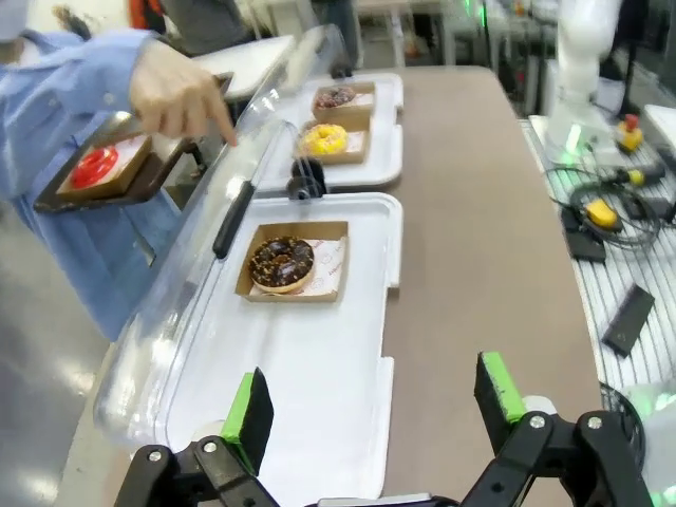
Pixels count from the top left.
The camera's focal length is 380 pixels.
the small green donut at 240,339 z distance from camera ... small green donut not visible
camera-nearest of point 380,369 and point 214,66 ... point 380,369
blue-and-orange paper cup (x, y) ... no blue-and-orange paper cup in this image
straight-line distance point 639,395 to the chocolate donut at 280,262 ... 59.4 cm
